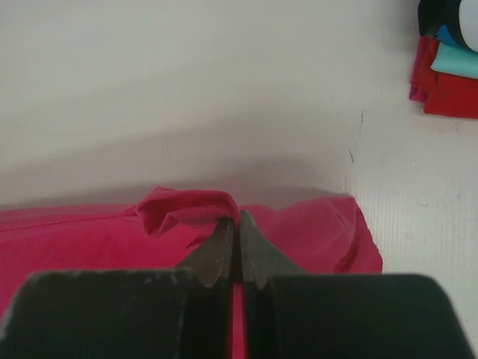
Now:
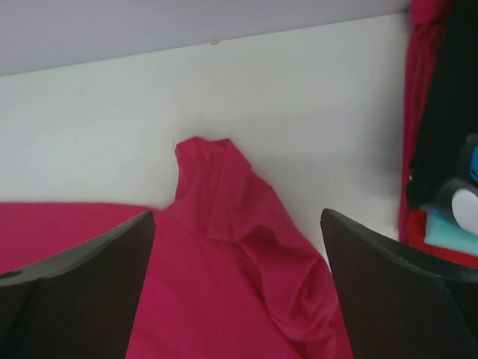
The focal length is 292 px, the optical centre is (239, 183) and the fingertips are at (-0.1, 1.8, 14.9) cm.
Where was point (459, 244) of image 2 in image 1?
[462, 67]
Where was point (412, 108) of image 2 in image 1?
out of view
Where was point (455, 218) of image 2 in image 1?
[462, 31]
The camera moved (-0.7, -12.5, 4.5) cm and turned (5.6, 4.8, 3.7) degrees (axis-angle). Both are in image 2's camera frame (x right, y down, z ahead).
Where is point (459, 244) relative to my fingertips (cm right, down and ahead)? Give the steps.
Same point in image 1: (462, 67)
Lens distortion: small
With the camera's turn undone = (462, 67) rotated by (-5.6, -4.8, -3.7) degrees = (413, 92)
Shift in y = 92 - 244 = -152 px
Pixels from centre = 92 - 183 = -91 px
Depth = (focal length * move down - pixels from centre * move ahead) / shift = (292 * (-12.5) - (-91) * 4.5) / (-152) = (-3650 - (-409.5)) / (-152) = -3240.5 / (-152) = 21.3 cm
Right of the camera: about 16.2 cm
Down from the camera: about 4.5 cm
Offset = (right, down, depth) - fingertips = (16.2, 4.5, 21.3) - (-0.1, 1.8, 14.9) = (16.3, 2.7, 6.4) cm
Between the fingers? no
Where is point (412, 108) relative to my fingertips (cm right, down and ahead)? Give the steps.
Same point in image 1: out of view, so can't triangulate
Depth by eye: about 27.2 cm
Right of the camera: about 16.3 cm
Down from the camera: about -7.1 cm
Offset = (right, down, depth) - fingertips = (16.3, -7.1, 27.2) - (-0.1, 1.8, 14.9) = (16.4, -8.9, 12.3) cm
Between the fingers? no
